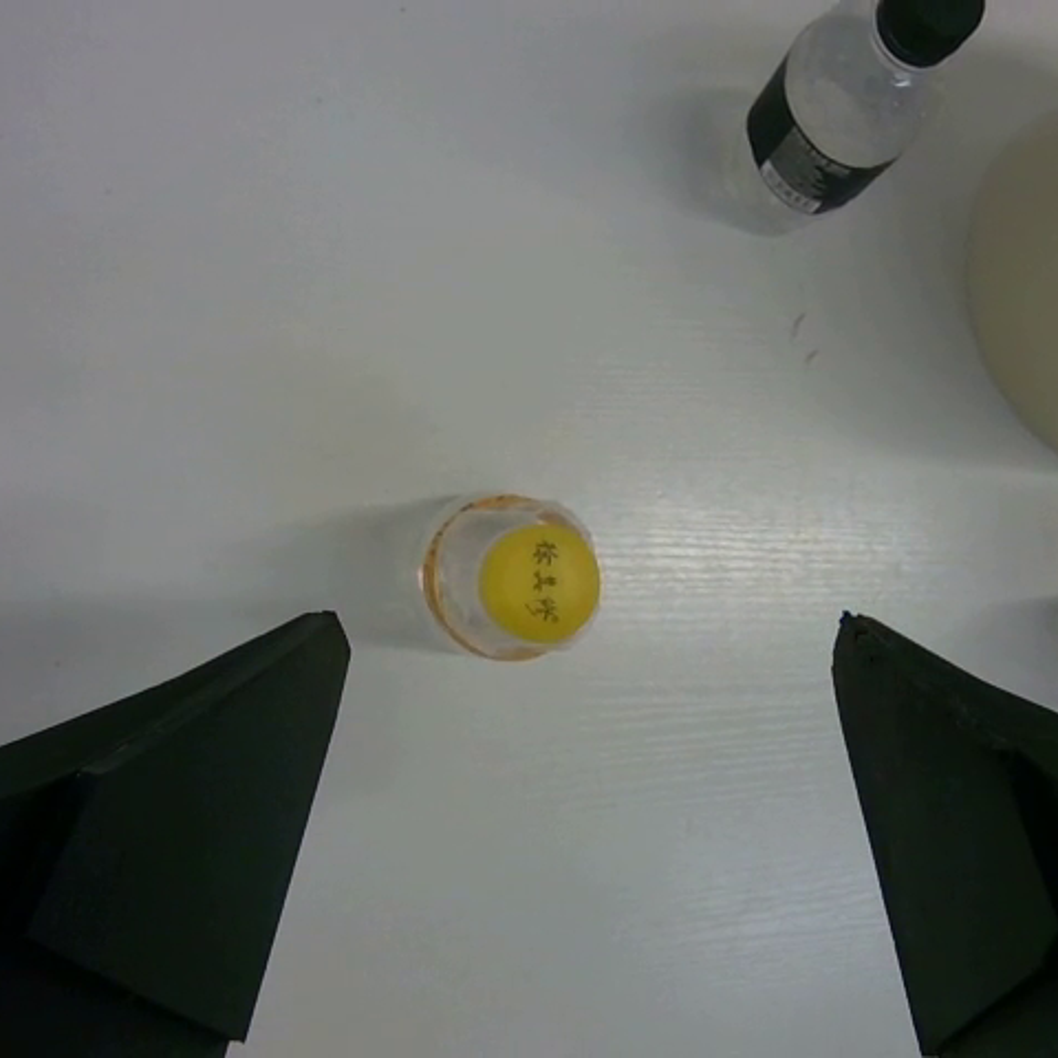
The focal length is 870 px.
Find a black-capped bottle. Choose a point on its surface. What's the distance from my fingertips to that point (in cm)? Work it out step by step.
Where the fingertips would meet: at (579, 637), depth ≈ 14.9 cm
Black-capped bottle: at (843, 98), depth ≈ 31.6 cm
Forward = object depth − fingertip depth = 31.6 − 14.9 = 16.7 cm
Right of the fingertips ≈ 8.9 cm
Down from the fingertips ≈ -17.8 cm
Total distance = √(forward² + right² + down²) = √(16.7² + 8.9² + (-17.8)²) = 26.0 cm
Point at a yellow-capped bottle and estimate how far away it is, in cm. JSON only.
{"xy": [512, 578], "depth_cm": 22.8}
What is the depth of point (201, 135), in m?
0.345
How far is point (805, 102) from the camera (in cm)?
32.5
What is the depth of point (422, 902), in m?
0.355
